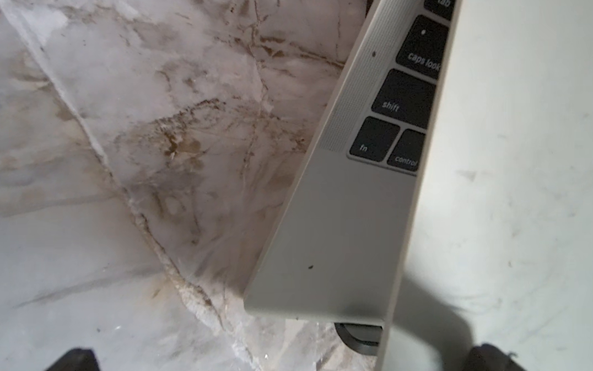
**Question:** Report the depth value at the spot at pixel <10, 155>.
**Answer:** 0.16m

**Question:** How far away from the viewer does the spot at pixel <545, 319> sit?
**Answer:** 0.11m

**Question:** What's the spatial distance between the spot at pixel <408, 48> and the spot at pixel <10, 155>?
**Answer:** 0.17m

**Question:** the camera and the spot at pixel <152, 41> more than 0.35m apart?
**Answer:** no

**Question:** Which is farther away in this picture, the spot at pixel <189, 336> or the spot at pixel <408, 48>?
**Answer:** the spot at pixel <189, 336>

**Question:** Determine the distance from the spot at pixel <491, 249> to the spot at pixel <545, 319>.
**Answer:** 0.03m

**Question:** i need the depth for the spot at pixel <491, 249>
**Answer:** 0.10m

